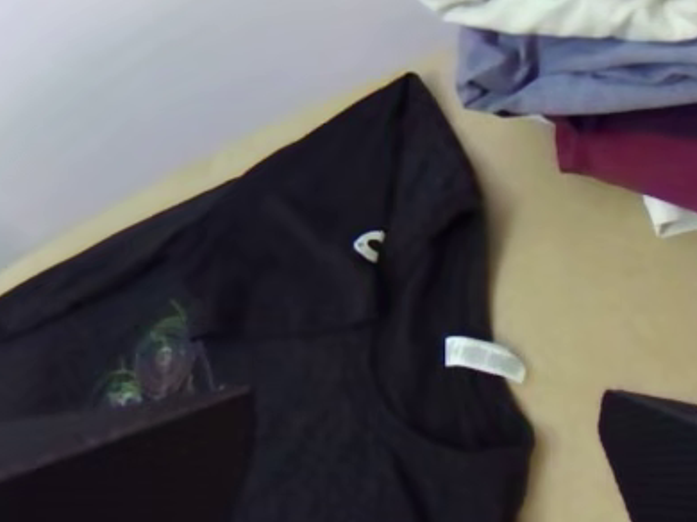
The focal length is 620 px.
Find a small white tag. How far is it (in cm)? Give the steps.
Location: (470, 353)
Edges: (445, 348), (525, 367)
Size in the image = sqrt((525 - 445)**2 + (367 - 348)**2) = 82 px
True size ~ 4.7 cm
Depth = focal length * true size / size in the image = 620 * 4.7 / 82 = 35.5 cm
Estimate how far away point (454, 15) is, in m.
0.297
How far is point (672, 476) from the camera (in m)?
0.082
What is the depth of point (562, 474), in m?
0.303
